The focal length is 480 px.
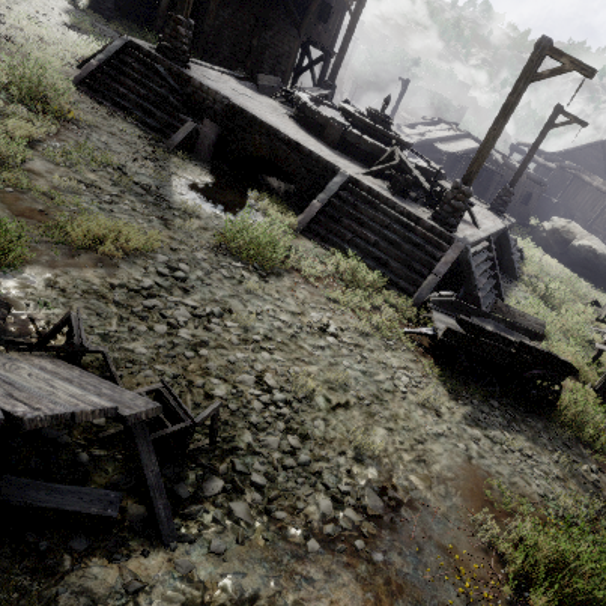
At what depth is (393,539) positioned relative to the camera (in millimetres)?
5063

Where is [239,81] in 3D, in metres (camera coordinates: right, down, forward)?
(-2.21, -8.17, 20.11)

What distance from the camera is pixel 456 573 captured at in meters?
4.93

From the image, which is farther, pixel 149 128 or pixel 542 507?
pixel 149 128

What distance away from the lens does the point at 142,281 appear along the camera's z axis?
7.83m

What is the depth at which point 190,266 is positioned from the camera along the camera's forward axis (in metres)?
8.87

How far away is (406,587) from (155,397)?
3284mm

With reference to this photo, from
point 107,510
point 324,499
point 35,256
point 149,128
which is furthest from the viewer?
point 149,128

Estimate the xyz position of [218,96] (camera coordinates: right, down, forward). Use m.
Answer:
(-2.26, -5.72, 15.16)

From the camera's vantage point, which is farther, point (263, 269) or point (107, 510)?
point (263, 269)

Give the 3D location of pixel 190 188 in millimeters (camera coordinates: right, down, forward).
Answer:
(-2564, -2586, 12317)

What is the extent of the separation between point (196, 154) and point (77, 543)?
1257 cm

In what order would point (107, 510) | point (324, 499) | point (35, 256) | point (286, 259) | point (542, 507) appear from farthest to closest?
point (286, 259), point (35, 256), point (542, 507), point (324, 499), point (107, 510)

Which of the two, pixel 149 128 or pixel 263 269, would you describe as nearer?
pixel 263 269

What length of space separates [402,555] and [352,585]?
81 cm

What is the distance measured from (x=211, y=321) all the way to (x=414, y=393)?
11.7ft

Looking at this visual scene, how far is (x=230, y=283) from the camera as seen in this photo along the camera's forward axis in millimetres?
8945

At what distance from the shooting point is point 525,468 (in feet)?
24.1

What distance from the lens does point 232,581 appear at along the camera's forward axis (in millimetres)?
4035

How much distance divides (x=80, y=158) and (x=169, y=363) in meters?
6.60

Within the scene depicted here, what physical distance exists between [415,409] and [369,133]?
1282 centimetres

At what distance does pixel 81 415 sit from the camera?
12.7 feet

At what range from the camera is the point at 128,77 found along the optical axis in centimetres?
1585
